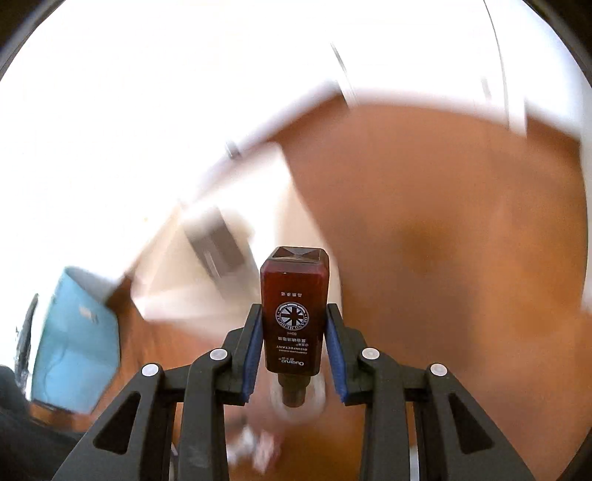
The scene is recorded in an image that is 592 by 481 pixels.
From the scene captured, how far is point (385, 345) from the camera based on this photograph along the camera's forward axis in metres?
0.330

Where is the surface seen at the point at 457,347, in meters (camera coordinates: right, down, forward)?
(0.250, 0.145, 0.261)

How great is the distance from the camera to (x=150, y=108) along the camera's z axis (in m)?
0.606

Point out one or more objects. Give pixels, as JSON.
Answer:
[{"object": "dark red bottle", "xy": [293, 307]}]

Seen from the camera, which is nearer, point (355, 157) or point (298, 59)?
point (355, 157)

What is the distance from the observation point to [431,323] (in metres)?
0.308

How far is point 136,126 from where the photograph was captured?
1.989ft

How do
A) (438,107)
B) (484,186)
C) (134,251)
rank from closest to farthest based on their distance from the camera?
(484,186)
(438,107)
(134,251)

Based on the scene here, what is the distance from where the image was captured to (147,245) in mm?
742

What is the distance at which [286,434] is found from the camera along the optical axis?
308 mm

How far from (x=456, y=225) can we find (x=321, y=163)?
50.6 centimetres

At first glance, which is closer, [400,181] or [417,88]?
[400,181]

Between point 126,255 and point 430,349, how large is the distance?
1066mm

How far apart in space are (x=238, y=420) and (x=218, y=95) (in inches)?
42.66

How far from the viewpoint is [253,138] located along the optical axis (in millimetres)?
908

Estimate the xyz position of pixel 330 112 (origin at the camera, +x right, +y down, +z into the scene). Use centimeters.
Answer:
(18.3, -74.0, 101.3)

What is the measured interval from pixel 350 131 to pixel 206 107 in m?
0.596

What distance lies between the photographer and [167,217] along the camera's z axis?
0.779 meters
